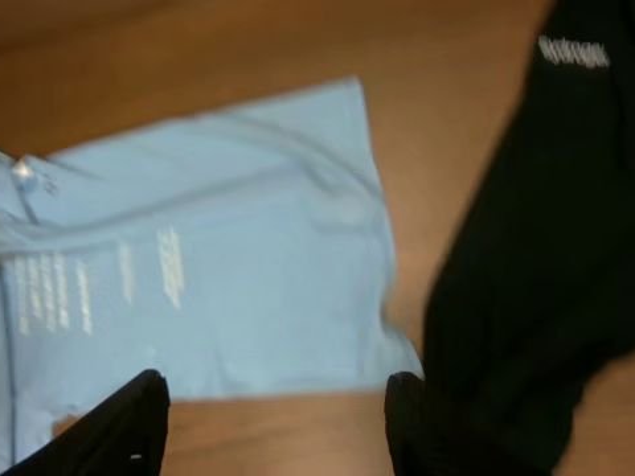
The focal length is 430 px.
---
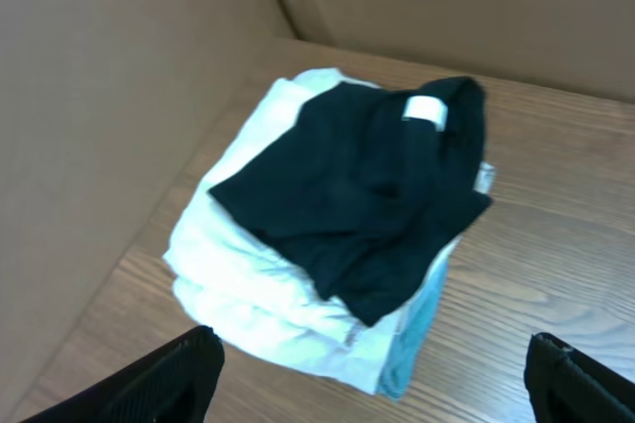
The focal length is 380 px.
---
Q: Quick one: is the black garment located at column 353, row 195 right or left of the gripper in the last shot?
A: left
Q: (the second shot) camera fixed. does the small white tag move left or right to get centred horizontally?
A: left
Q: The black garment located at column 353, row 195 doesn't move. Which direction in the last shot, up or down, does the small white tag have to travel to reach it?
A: down
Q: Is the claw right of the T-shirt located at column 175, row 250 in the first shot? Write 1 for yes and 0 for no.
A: 1
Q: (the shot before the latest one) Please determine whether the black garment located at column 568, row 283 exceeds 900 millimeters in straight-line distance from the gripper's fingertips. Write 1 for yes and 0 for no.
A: 0
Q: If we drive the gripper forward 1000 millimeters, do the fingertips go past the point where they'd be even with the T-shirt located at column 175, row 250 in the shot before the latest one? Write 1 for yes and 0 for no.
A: 1
